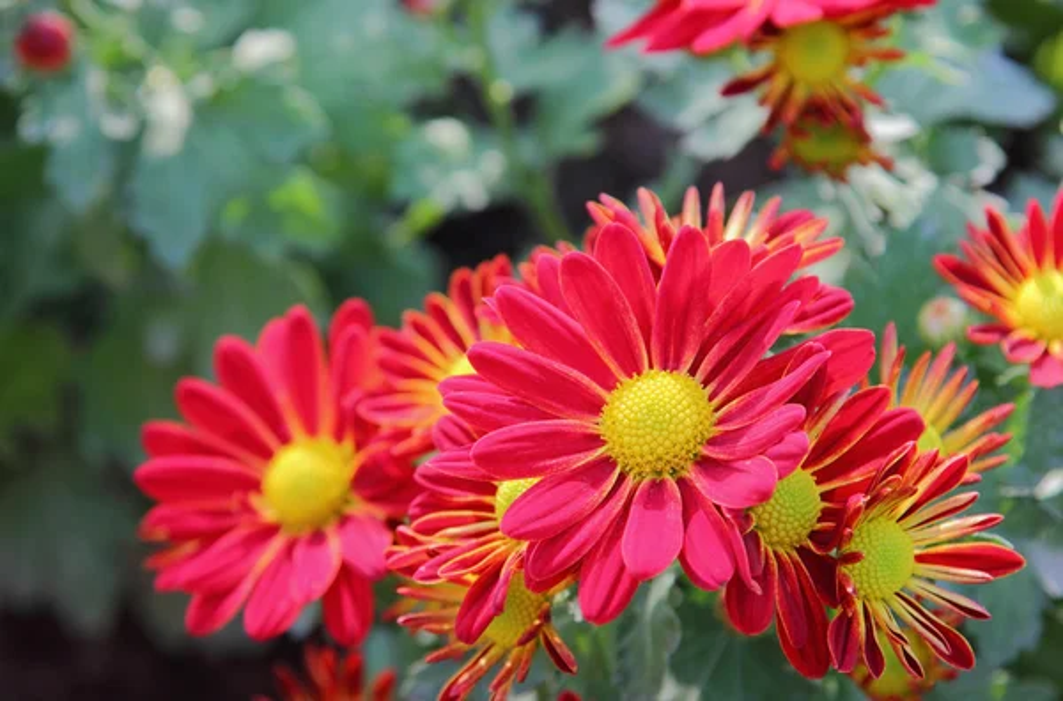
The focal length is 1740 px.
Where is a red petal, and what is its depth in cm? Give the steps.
Pixel: (539, 381)
Edges: (470, 351), (601, 408)
Size in the image = sqrt((601 - 470)**2 + (408 - 351)**2) = 143 px
Real size ~ 1.9 cm
Distance from the camera = focal length * real size / size in the image = 1740 * 1.9 / 143 = 23.1 cm
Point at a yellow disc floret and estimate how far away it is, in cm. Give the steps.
Pixel: (656, 423)
Edges: (617, 462), (698, 383)
Size in the image = sqrt((698 - 617)**2 + (462 - 383)**2) = 113 px
Real size ~ 1.5 cm
Distance from the camera = focal length * real size / size in the image = 1740 * 1.5 / 113 = 23.1 cm
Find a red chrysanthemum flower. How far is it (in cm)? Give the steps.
Pixel: (638, 409)
Edges: (532, 583), (734, 243)
Size in the image = sqrt((734 - 532)**2 + (583 - 243)**2) = 395 px
Real size ~ 5.2 cm
Distance from the camera = focal length * real size / size in the image = 1740 * 5.2 / 395 = 22.9 cm
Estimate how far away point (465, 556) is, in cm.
22.6
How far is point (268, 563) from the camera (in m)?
0.28
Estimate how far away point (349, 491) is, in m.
0.28
